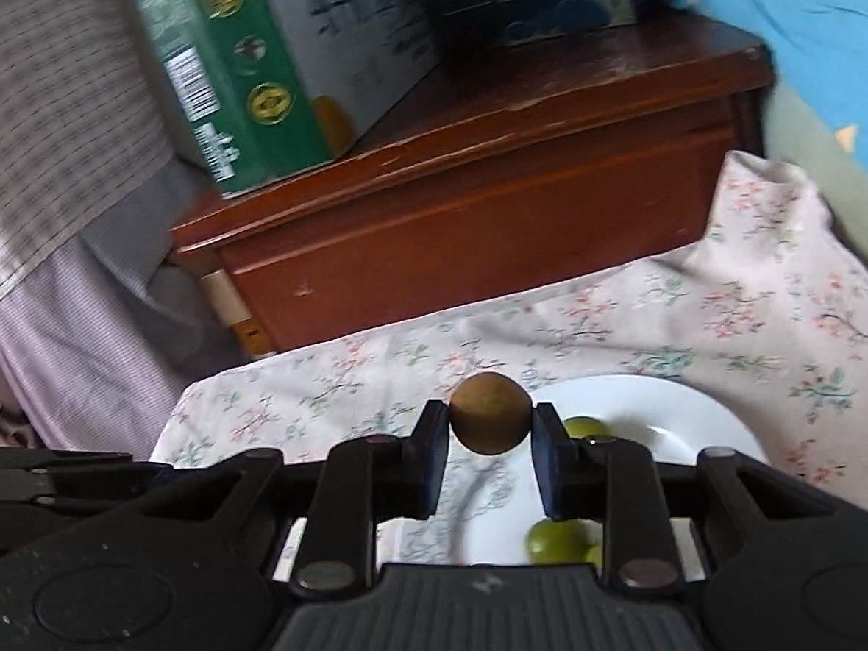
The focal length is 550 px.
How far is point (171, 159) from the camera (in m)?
0.708
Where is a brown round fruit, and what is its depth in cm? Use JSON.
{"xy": [491, 410], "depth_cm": 14.0}
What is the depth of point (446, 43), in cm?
60.1
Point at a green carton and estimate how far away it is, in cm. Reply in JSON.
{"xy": [287, 25], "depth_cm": 33.2}
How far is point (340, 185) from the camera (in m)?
0.385
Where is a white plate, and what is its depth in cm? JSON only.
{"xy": [667, 416], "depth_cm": 30.6}
